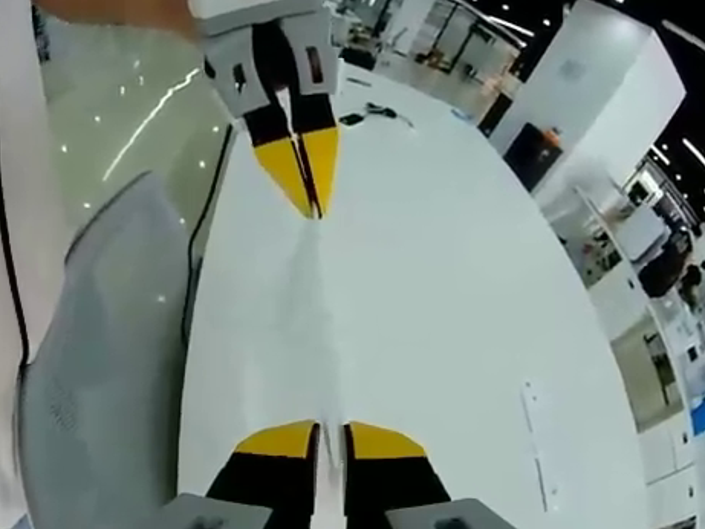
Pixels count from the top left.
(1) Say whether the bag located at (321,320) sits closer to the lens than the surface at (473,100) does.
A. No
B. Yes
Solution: B
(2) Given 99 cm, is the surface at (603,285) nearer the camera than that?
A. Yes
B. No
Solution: B
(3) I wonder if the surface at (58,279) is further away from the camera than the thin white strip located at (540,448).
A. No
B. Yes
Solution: A
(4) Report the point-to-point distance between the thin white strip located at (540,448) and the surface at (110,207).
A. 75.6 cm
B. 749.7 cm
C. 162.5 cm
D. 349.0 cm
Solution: A
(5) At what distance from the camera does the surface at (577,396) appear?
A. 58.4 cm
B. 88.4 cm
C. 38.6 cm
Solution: A
